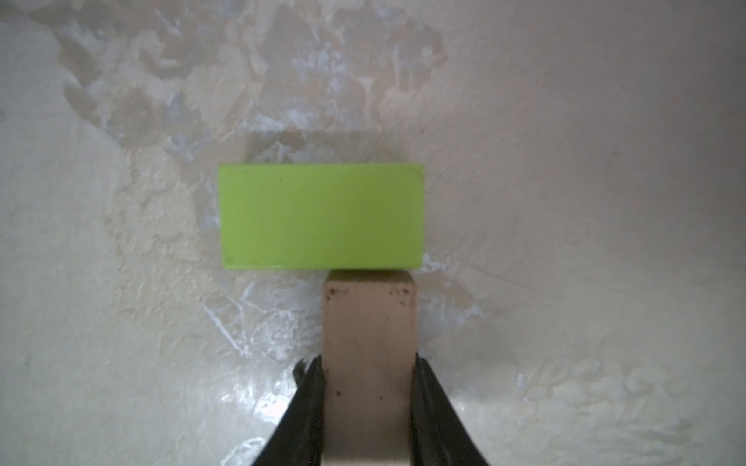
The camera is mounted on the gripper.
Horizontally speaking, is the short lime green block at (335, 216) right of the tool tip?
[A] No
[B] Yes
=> A
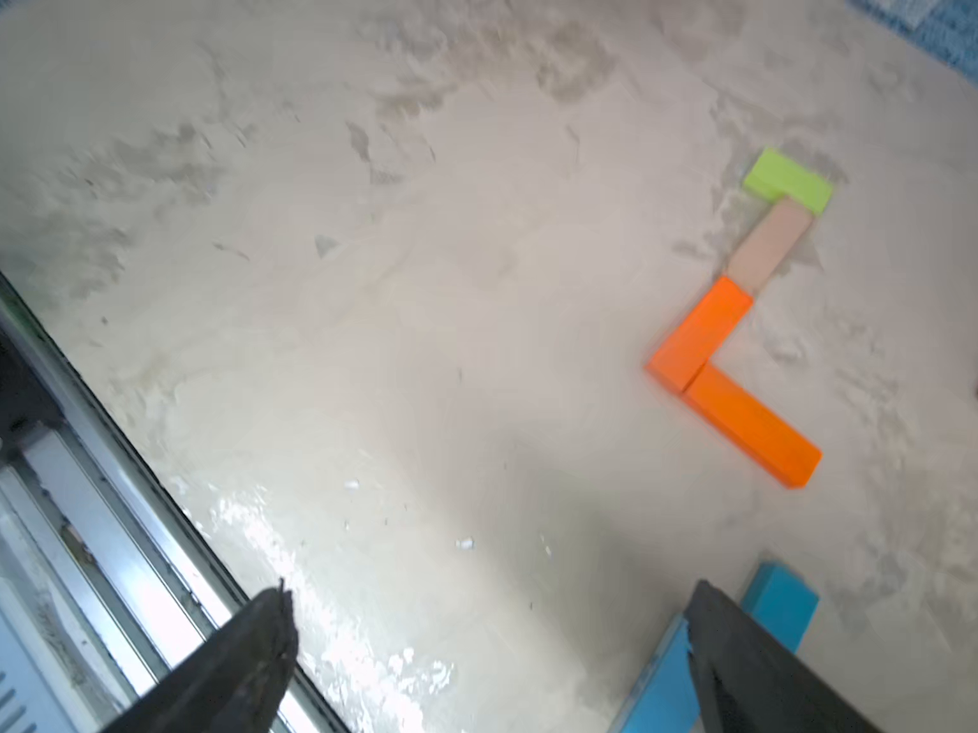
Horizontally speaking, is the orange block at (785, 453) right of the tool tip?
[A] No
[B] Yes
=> B
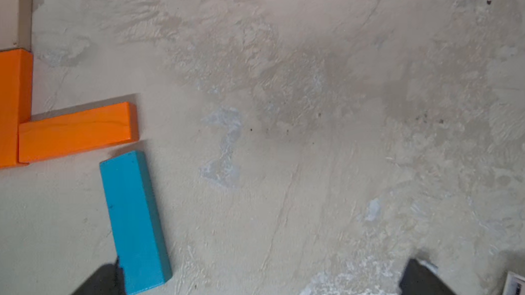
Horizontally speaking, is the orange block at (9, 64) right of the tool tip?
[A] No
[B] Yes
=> A
